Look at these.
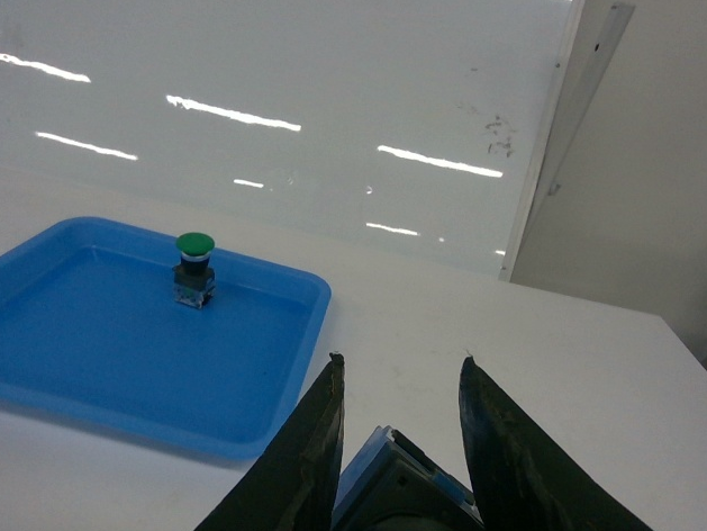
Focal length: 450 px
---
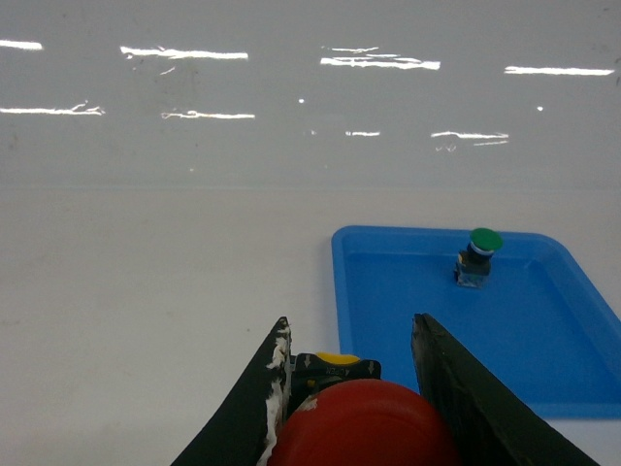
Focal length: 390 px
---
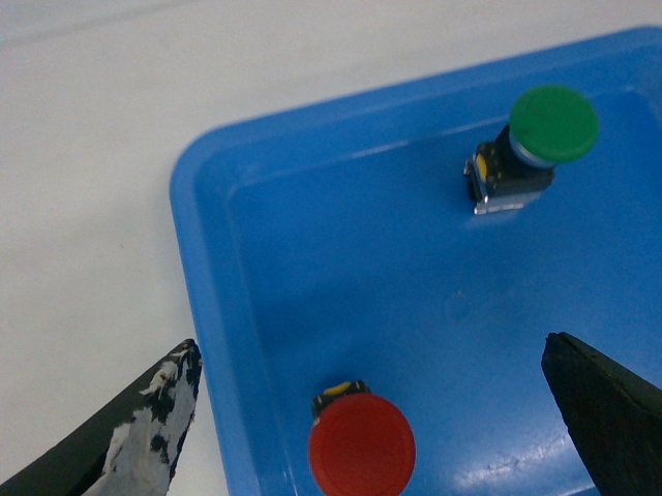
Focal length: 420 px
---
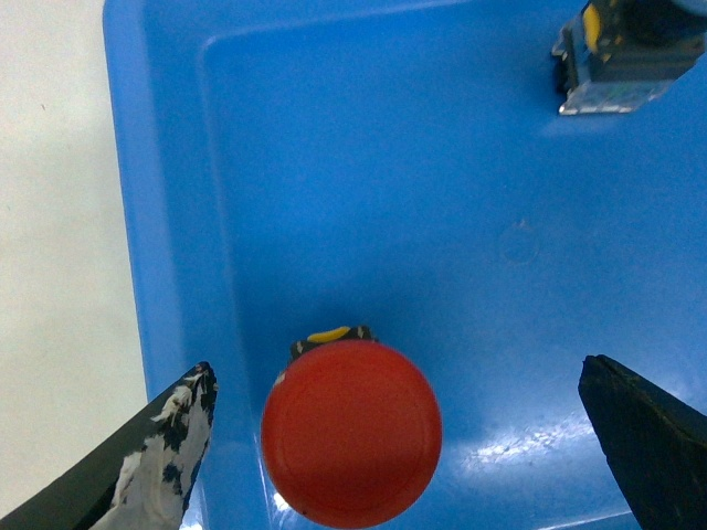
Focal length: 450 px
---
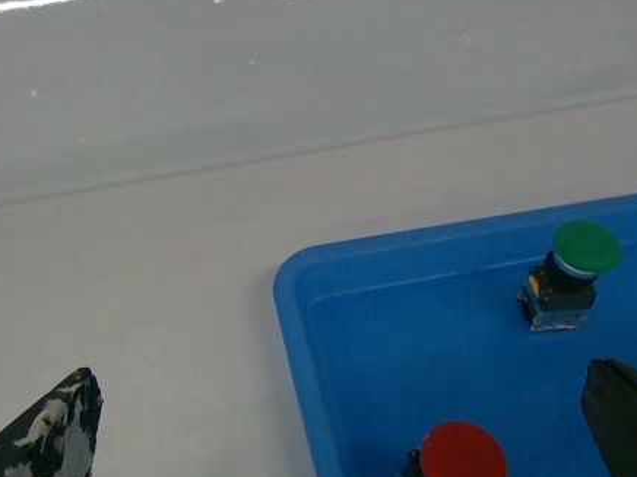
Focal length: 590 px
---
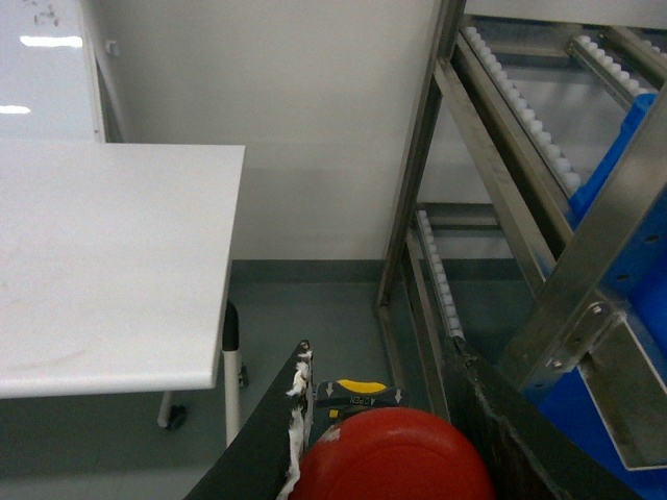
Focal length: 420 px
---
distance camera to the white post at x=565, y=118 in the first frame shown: 66.4 centimeters
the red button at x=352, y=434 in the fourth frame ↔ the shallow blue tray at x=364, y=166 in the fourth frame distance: 11.7 centimeters
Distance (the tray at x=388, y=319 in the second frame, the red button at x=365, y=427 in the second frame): 40.2 centimeters
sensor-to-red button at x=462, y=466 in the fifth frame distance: 26.2 centimeters
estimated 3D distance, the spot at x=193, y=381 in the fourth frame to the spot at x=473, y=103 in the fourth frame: 15.7 centimeters
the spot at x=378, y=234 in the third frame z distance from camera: 25.0 centimeters
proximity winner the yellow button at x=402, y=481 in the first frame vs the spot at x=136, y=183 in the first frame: The yellow button at x=402, y=481 in the first frame
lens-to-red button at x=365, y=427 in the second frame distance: 7.2 centimeters
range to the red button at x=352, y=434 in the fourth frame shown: 9.4 centimeters
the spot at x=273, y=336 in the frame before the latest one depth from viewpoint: 39.5 centimeters
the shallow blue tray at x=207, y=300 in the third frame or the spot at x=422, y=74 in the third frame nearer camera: The shallow blue tray at x=207, y=300 in the third frame
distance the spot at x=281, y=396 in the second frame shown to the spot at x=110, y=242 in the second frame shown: 54.5 centimeters
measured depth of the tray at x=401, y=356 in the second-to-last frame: 38.4 centimeters
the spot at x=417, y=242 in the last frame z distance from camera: 126.0 centimeters
